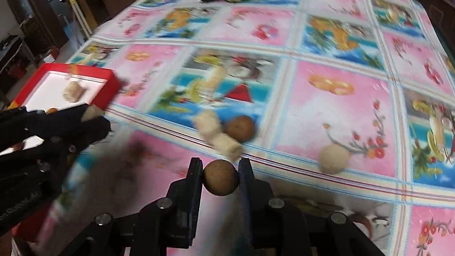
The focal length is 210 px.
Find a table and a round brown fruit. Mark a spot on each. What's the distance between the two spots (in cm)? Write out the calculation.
Table: at (339, 98), depth ≈ 18.8 cm
Round brown fruit: at (220, 178), depth ≈ 10.4 cm
Difference across the image ≈ 13.2 cm
Depth difference = 18.8 - 10.4 = 8.4 cm
Distance = sqrt(difference across the image^2 + depth difference^2) = sqrt(13.2^2 + 8.4^2) = 15.6 cm
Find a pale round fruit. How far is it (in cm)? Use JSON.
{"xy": [332, 158], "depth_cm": 13.9}
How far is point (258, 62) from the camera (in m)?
0.24
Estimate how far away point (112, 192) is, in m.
0.16
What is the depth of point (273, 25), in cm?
29.4
